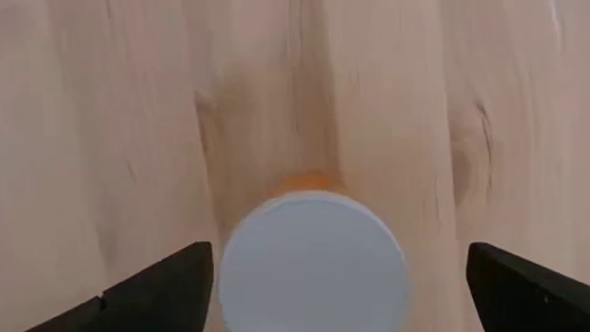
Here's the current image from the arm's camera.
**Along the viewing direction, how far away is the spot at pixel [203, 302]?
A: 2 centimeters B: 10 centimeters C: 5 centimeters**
B

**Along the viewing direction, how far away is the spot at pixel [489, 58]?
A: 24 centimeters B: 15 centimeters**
B

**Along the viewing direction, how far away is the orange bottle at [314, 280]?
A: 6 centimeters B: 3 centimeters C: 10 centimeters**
C

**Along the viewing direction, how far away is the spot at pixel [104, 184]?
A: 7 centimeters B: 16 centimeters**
B

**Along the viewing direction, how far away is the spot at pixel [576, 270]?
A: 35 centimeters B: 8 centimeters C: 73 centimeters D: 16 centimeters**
D

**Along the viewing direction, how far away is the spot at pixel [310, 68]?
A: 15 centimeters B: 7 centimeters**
A

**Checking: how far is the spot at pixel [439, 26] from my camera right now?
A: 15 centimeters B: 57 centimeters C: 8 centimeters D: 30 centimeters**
A

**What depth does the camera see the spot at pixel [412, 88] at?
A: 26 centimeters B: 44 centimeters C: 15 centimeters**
C

